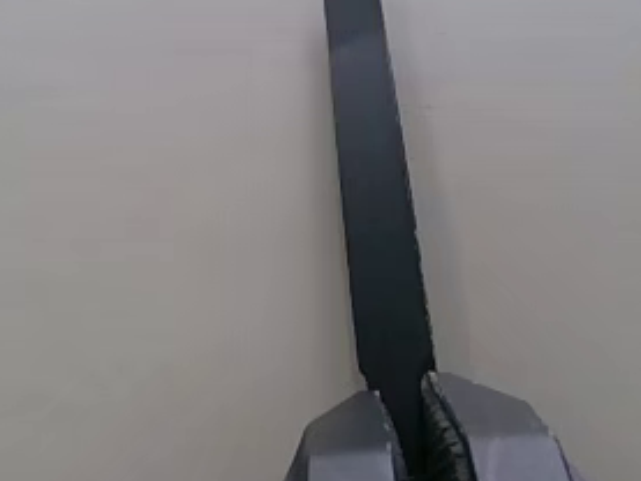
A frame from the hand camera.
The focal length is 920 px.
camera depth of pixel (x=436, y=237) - 5 inches
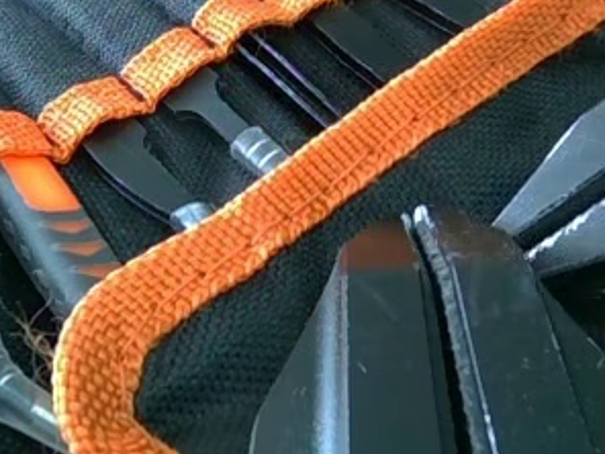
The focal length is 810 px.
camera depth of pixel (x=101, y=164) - 5 inches
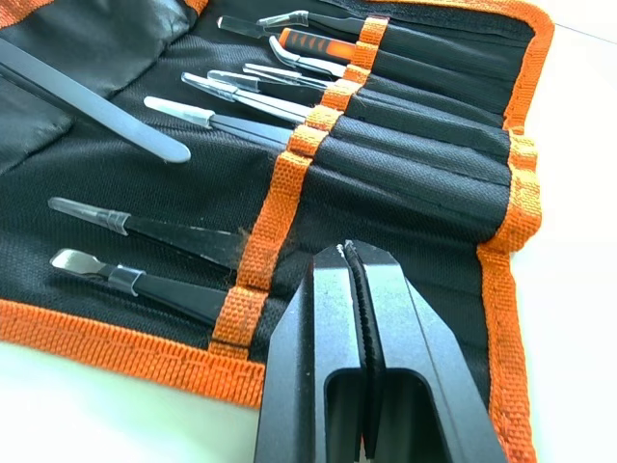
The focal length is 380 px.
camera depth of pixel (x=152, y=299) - 4 inches
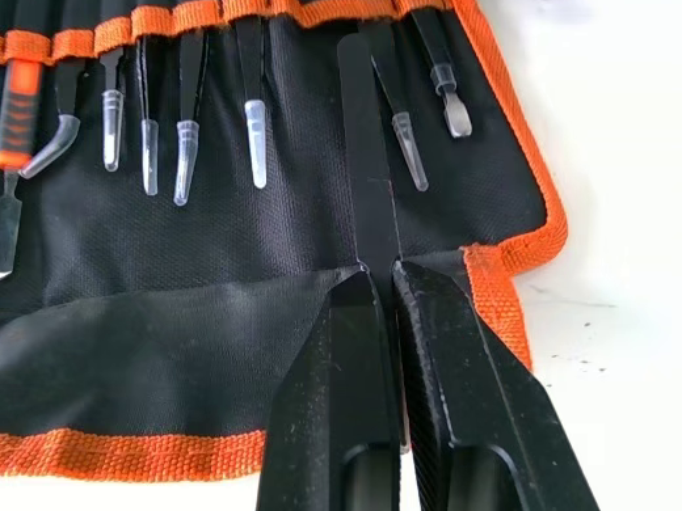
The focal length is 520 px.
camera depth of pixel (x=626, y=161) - 6 inches
